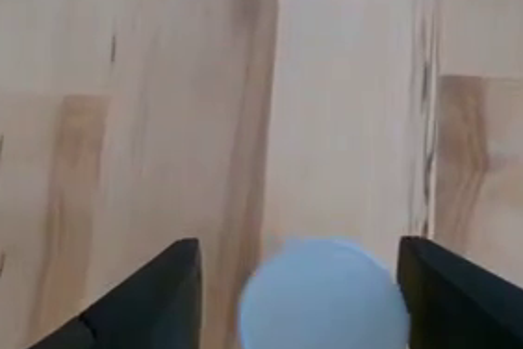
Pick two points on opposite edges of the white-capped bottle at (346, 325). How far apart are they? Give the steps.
Physical span ≈ 2.7 cm
Endpoints: (238, 325), (408, 325)
Span in pixels = 408 − 238 = 170 px
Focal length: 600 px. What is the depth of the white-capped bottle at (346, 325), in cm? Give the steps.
Distance from the camera = focal length × physical span / span in pixels = 600 × 2.7 / 170 = 9.5 cm
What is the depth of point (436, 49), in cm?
16.1
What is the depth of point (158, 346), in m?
0.073
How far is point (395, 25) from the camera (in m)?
0.163
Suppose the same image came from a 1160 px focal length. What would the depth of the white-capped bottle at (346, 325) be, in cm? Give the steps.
Distance from the camera = focal length × physical span / span in pixels = 1160 × 2.7 / 170 = 18.4 cm
